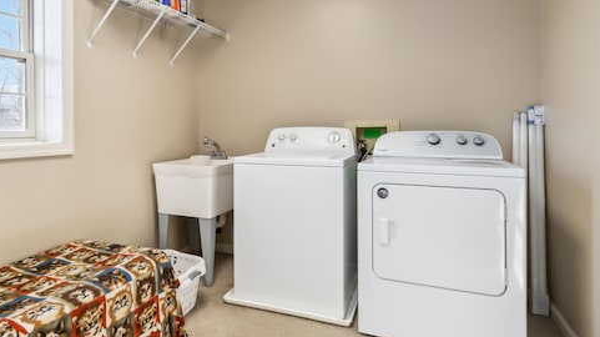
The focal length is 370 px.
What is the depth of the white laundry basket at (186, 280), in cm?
217.0
